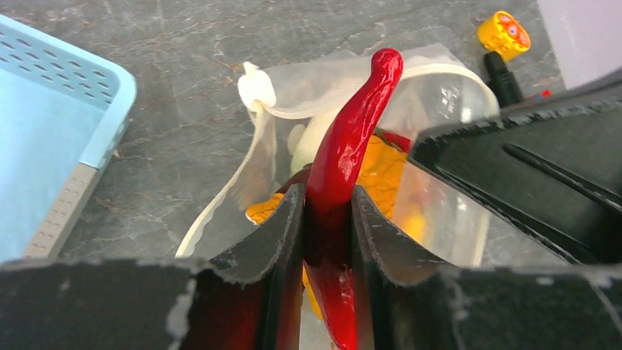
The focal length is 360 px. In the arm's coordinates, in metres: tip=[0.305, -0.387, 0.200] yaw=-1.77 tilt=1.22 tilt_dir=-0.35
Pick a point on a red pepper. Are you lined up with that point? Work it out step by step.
Red pepper: at (344, 144)
Where the gripper would land if lowered vertically: (329, 195)
Gap right in the image ≈ -0.009 m, ignoring height (the point only appears right of the landing spot because of the viewpoint)
Gap up in the image ≈ 0.009 m
Image right, in the arm's axes = (cos(yaw), sin(yaw)) = (cos(-1.77), sin(-1.77)) = (-0.198, -0.980)
Image up, in the arm's axes = (-sin(yaw), cos(yaw)) = (0.980, -0.198)
Move = gap right × image right + gap up × image up = -0.009 × (-0.198, -0.980) + 0.009 × (0.980, -0.198) = (0.011, 0.007) m
Goal = tip + move = (0.305, -0.387) + (0.011, 0.007) = (0.316, -0.380) m
Length of the move = √(0.011² + 0.007²) = 0.013 m
Lined up (within 0.02 m)? 0.013 < 0.02, so yes
